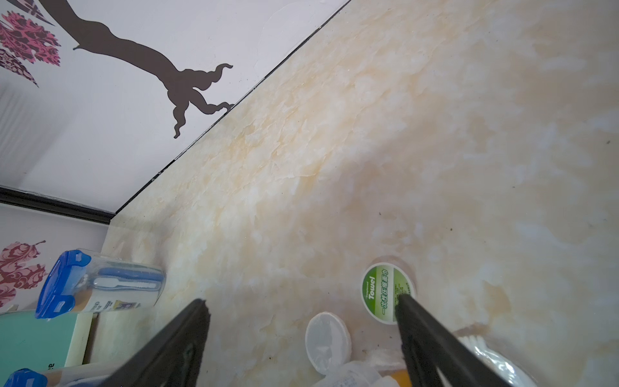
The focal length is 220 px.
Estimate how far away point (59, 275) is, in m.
0.307
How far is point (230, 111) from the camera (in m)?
0.559
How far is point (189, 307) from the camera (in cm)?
8.7
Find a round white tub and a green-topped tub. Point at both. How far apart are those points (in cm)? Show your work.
Round white tub: pixel (327, 342), depth ≈ 20.7 cm
Green-topped tub: pixel (388, 292), depth ≈ 19.7 cm
Gap across the image ≈ 7.3 cm
Depth gap = 20.7 − 19.7 = 1.0 cm
Straight-line distance = √(gap across the image² + depth gap²) = √(7.3² + 1.0²) = 7.4 cm
